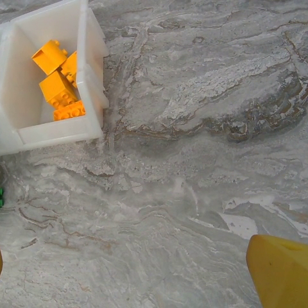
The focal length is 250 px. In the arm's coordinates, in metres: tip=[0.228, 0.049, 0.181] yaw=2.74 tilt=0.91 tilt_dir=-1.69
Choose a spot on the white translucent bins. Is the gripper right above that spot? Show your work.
White translucent bins: pixel (59, 132)
Going straight down, the gripper lands at: (184, 258)
Error right in the picture ~ -0.124 m
Error up in the picture ~ 0.141 m
Picture right, in the arm's axes = (cos(yaw), sin(yaw)) = (cos(2.74), sin(2.74)) = (-0.920, 0.391)
Picture up, in the arm's axes = (-sin(yaw), cos(yaw)) = (-0.391, -0.920)
Move = error right * picture right + error up * picture up = -0.124 * (-0.920, 0.391) + 0.141 * (-0.391, -0.920) = (0.059, -0.178) m
Target = tip + move = (0.228, 0.049) + (0.059, -0.178) = (0.287, -0.129) m
Distance to move = sqrt(0.059**2 + (-0.178)**2) = 0.188 m
Lined up (within 0.02 m)? 0.188 >= 0.02, so no
